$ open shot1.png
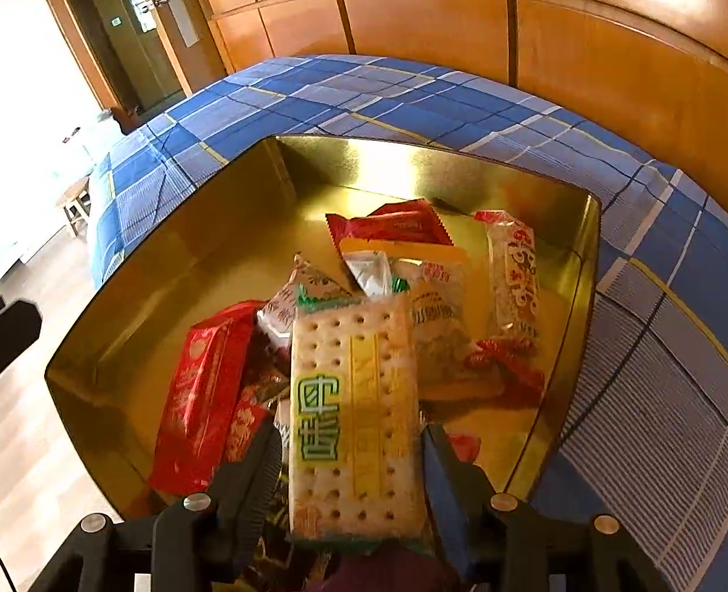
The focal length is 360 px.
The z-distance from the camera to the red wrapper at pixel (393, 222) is 9.4 inches.
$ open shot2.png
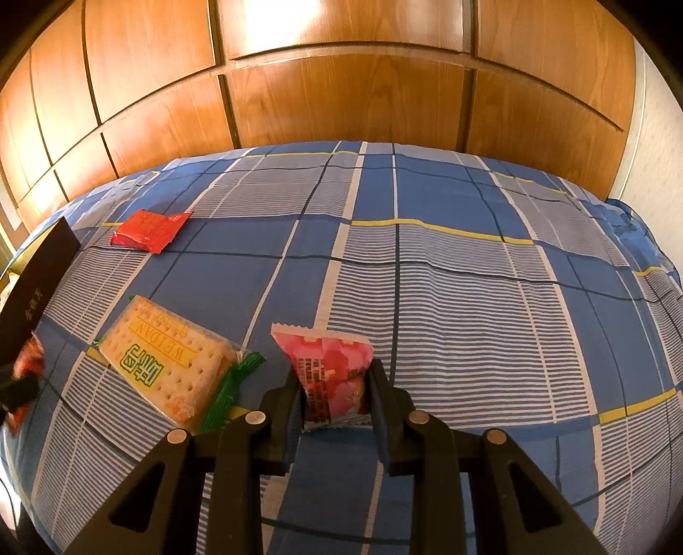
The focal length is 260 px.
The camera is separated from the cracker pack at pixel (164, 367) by 4.2 inches.
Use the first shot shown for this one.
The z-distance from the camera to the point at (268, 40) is 33.4 inches.
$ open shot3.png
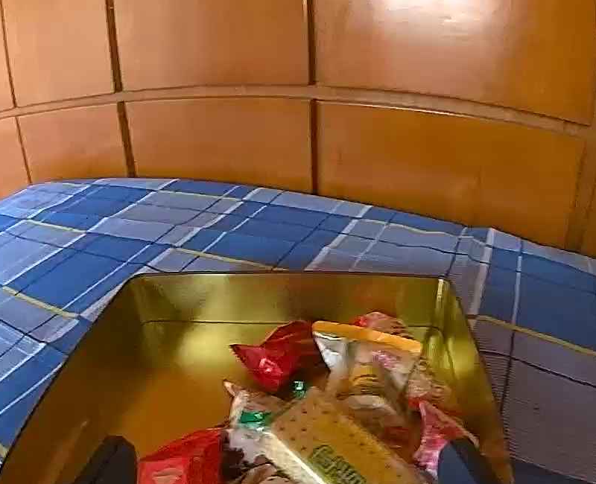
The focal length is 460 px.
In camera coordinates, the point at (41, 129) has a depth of 36.1 inches.
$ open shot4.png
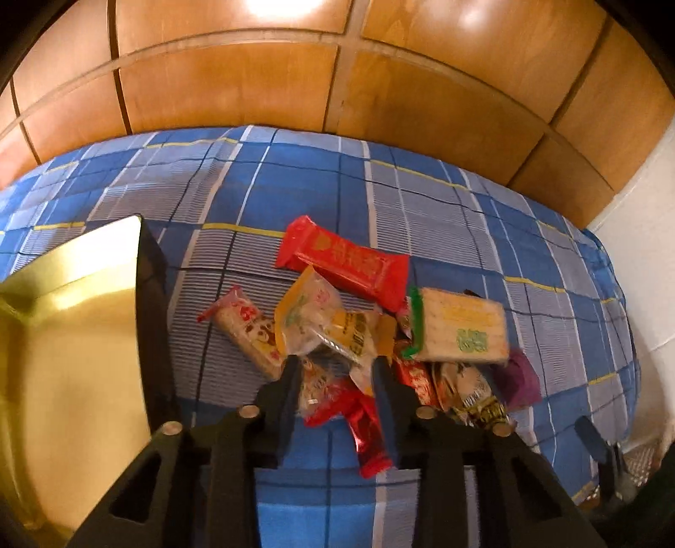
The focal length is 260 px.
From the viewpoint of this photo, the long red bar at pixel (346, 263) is 8.6 inches away.
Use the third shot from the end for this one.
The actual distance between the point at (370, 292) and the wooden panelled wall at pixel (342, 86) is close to 13.9 inches.
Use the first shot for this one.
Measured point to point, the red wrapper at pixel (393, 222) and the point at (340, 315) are 4.7 inches apart.
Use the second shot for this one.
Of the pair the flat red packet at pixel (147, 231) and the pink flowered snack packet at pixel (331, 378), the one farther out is the flat red packet.
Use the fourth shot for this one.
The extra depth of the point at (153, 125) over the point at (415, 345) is 5.5 inches.
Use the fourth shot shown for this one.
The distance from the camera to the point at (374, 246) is 10.0 inches.
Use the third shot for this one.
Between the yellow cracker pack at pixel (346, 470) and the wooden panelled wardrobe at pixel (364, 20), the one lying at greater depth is the wooden panelled wardrobe.
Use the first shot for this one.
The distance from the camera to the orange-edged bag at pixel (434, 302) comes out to 6.7 inches.
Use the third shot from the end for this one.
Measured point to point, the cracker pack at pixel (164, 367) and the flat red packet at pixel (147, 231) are 6.7 inches apart.
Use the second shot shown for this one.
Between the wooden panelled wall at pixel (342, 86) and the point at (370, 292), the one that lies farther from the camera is the wooden panelled wall at pixel (342, 86).
